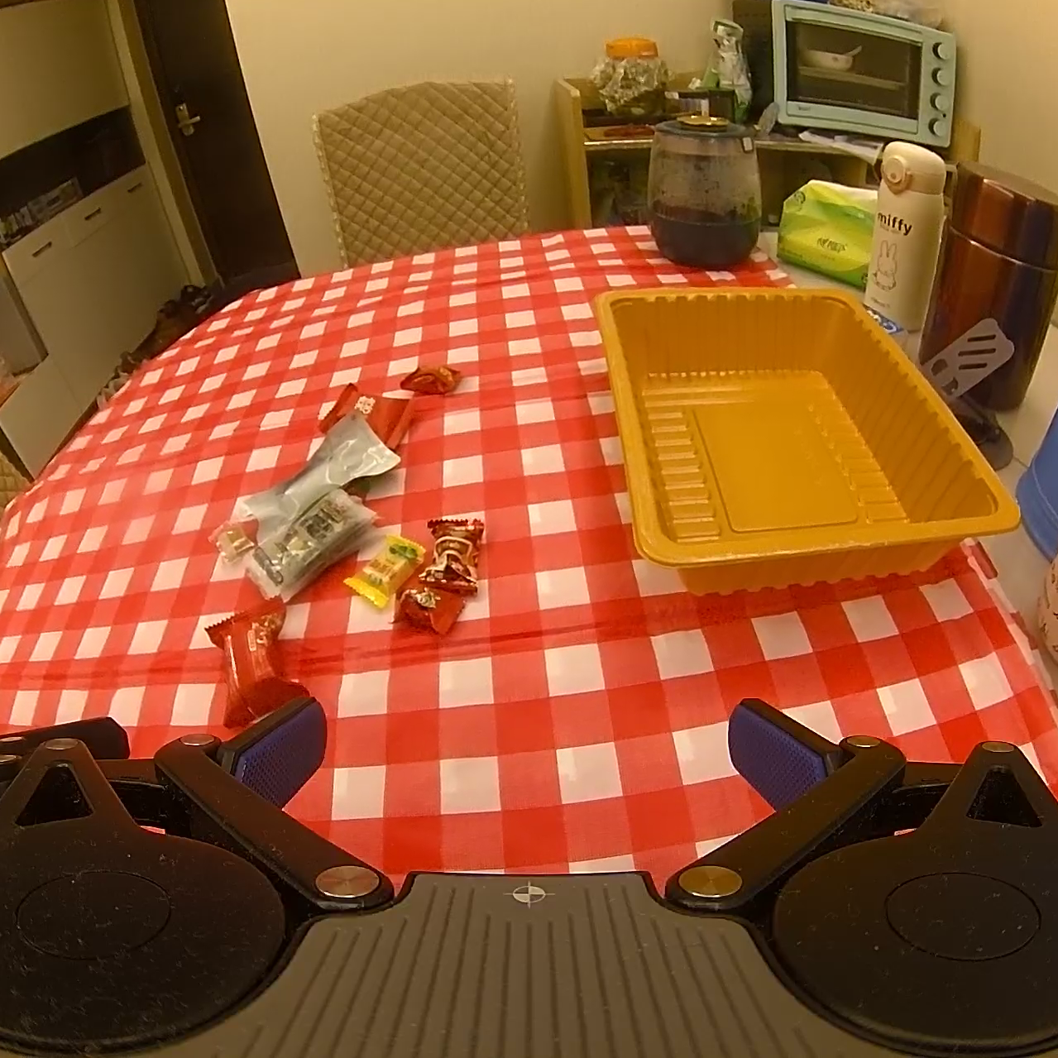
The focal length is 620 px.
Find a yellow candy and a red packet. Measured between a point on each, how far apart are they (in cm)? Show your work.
Yellow candy: at (385, 570), depth ≈ 35.3 cm
Red packet: at (251, 664), depth ≈ 30.1 cm
Offset across the image ≈ 8.0 cm
Depth offset = 35.3 - 30.1 = 5.2 cm
Total distance = sqrt(offset across the image^2 + depth offset^2) = sqrt(8.0^2 + 5.2^2) = 9.5 cm
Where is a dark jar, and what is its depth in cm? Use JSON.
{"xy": [704, 193], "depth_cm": 54.0}
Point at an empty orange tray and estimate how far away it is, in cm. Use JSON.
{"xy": [818, 557], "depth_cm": 28.4}
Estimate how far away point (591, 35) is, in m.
1.040
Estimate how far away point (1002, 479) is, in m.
0.360
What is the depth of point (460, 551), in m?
0.357
